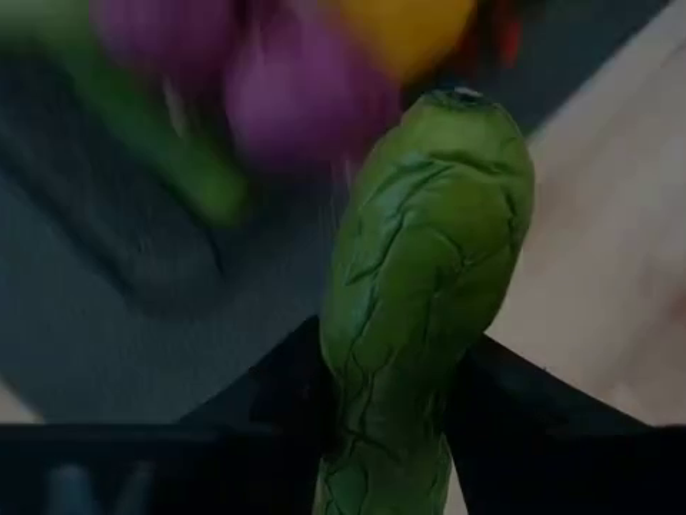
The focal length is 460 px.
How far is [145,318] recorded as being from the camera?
25.8cm

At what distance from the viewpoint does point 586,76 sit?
12.09 inches

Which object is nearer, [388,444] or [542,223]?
[388,444]

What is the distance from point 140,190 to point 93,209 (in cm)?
2.7

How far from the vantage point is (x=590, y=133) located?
12.12 inches

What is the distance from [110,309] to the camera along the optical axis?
0.254 m

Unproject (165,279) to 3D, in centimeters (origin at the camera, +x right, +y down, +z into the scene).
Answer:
(-10.0, 1.3, 25.9)

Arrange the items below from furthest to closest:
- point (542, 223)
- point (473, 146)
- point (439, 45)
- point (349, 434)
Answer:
1. point (542, 223)
2. point (439, 45)
3. point (349, 434)
4. point (473, 146)

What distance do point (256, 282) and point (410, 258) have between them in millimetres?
209

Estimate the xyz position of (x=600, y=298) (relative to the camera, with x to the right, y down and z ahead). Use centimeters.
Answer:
(17.4, 2.7, 30.9)

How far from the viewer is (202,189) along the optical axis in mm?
232

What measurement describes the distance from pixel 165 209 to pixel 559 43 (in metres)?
0.271

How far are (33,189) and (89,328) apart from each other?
0.263 feet

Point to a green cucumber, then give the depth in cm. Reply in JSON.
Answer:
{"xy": [419, 286], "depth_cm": 7.1}

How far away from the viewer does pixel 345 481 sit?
90 mm

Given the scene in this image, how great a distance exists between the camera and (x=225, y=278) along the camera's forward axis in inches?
10.44

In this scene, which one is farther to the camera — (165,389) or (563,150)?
(563,150)

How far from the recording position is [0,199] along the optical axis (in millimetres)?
244
